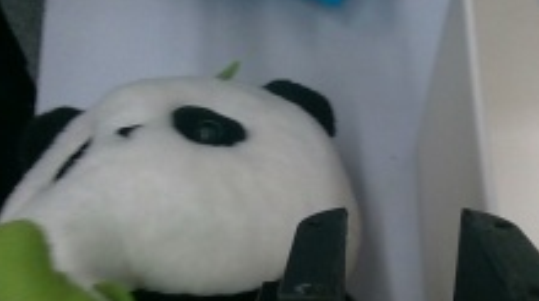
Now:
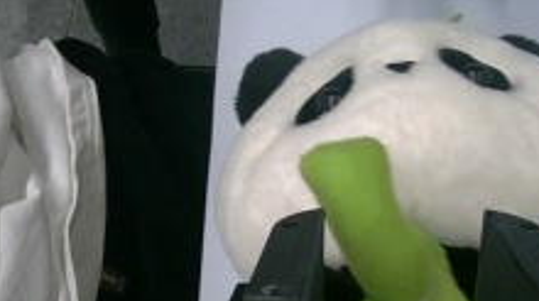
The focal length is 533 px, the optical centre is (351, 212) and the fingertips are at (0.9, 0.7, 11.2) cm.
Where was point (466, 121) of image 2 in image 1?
[171, 181]
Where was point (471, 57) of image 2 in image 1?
[212, 112]
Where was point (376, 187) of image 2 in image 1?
[22, 264]
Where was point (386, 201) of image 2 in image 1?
[38, 274]
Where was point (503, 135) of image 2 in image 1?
[208, 191]
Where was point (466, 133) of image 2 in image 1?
[169, 193]
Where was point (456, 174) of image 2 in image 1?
[159, 232]
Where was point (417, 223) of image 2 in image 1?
[133, 278]
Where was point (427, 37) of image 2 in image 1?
[162, 99]
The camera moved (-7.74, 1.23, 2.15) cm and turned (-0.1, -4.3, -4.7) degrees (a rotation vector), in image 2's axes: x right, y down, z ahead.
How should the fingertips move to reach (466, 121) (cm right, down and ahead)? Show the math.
Same point in image 1: (171, 181)
Lens distortion: small
Corrected for the turn = (171, 181) rotated by (0.1, 4.3, 4.7) degrees = (218, 168)
Parallax in x = 218 - 466 = -248 px
Pixels from centre = 218 - 351 = -133 px
Depth = (focal length * move right - pixels from centre * move ahead) / parallax = (533 * (-7.74) - (-133) * 2.15) / (-248) = (-4125.42 - (-285.95)) / (-248) = -3839.47 / (-248) = 15.5 cm
Right of the camera = (x - centre x) * depth / focal length = (466 - 351) * 15.5 / 533 = 3.3 cm
Down from the camera = (y - centre y) * depth / focal length = (121 - 212) * 15.5 / 533 = -2.6 cm
From the fingertips = (right, down, depth) - fingertips = (3.3, -2.6, 15.5) - (0.9, 0.7, 11.2) = (2.4, -3.3, 4.3) cm
Between the fingers? no
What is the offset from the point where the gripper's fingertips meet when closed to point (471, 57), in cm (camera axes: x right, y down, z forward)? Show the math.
Same point in image 1: (212, 112)
Lens distortion: small
Corrected for the turn = (212, 112) rotated by (0.1, 4.3, 4.7) degrees = (262, 103)
Parallax in x = 262 - 471 = -209 px
Pixels from centre = 262 - 351 = -89 px
Depth = (focal length * move right - pixels from centre * move ahead) / parallax = (533 * (-7.74) - (-89) * 2.15) / (-209) = (-4125.42 - (-191.35)) / (-209) = -3934.07 / (-209) = 18.8 cm
Right of the camera = (x - centre x) * depth / focal length = (471 - 351) * 18.8 / 533 = 4.2 cm
Down from the camera = (y - centre y) * depth / focal length = (57 - 212) * 18.8 / 533 = -5.5 cm
From the fingertips = (right, down, depth) - fingertips = (4.2, -5.5, 18.8) - (0.9, 0.7, 11.2) = (3.3, -6.2, 7.6) cm
Between the fingers? no
